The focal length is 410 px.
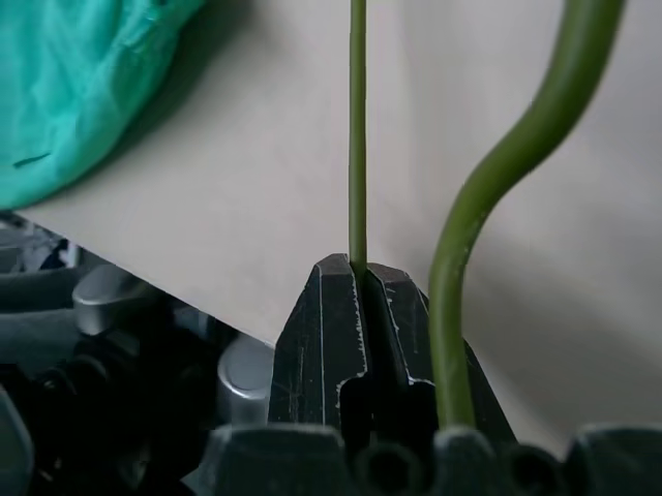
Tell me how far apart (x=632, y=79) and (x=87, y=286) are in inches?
17.52

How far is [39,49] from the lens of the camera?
0.799ft

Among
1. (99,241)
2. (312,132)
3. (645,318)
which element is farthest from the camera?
(99,241)

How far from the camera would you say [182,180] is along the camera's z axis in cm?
18.7

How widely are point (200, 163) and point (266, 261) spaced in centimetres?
5.5

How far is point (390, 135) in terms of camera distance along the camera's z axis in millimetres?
134

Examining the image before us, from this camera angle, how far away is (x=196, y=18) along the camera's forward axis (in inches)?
6.86

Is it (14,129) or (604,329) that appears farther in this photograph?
(14,129)

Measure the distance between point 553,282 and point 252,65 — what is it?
0.132m

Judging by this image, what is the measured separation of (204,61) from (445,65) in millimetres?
104

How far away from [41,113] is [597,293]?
0.979 ft

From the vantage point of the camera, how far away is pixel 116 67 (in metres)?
0.159

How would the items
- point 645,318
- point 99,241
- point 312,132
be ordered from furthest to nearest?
point 99,241 > point 312,132 > point 645,318

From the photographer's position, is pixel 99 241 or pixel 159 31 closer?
pixel 159 31

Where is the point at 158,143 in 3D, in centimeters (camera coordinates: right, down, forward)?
(-8.1, -4.9, 19.3)

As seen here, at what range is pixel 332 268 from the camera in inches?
3.25

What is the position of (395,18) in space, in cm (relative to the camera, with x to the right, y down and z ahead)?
(2.2, -7.4, 13.1)

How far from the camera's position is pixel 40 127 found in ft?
0.812

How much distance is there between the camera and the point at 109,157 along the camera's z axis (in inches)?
8.57

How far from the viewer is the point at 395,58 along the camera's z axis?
0.132m

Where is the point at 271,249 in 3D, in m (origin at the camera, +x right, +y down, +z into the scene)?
(-0.023, 0.001, 0.163)

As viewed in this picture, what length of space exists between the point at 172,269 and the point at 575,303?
0.167 metres

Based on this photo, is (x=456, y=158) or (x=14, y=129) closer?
(x=456, y=158)
